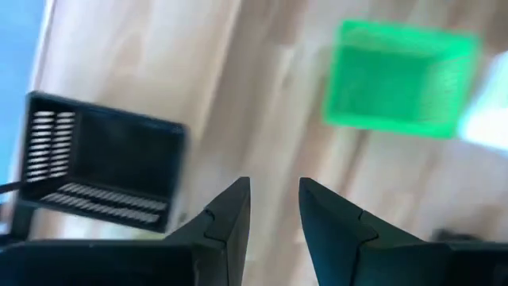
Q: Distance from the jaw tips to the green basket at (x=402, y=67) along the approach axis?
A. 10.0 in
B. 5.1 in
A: A
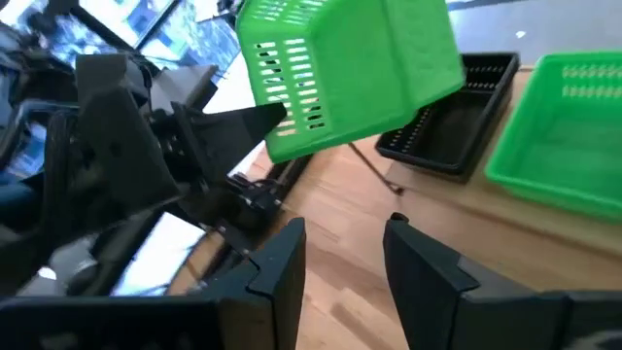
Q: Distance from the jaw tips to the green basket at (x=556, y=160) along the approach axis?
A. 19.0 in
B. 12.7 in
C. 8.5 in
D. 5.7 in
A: C
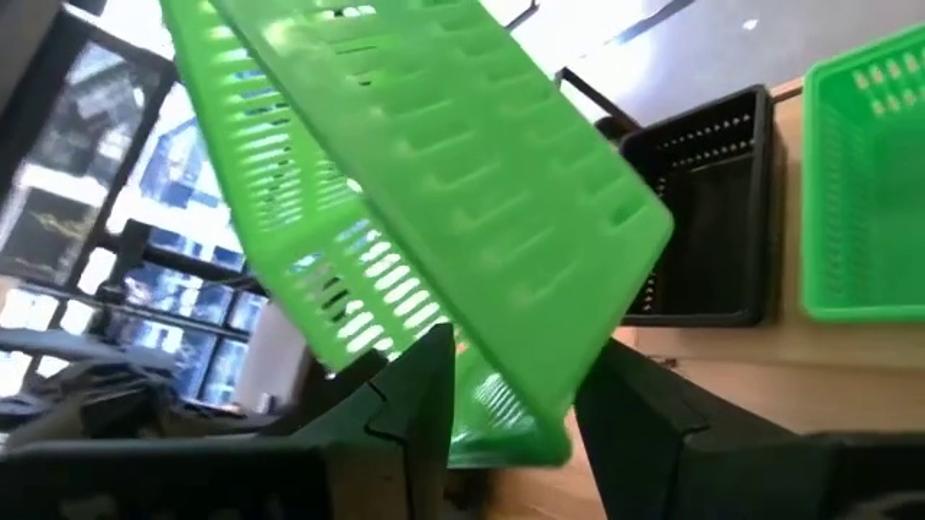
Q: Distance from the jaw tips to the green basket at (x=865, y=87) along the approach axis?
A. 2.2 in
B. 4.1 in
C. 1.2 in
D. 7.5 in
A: D
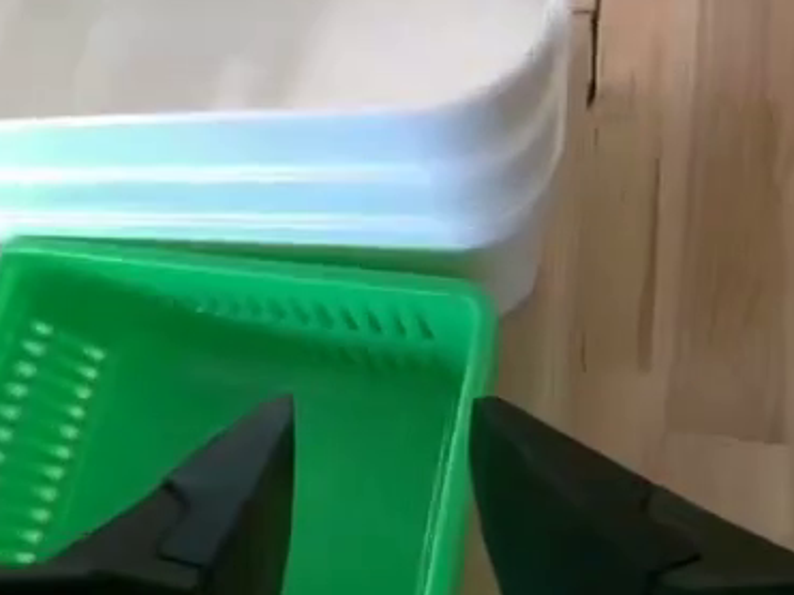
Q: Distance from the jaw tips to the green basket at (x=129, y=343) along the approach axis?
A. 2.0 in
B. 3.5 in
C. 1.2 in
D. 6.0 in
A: D
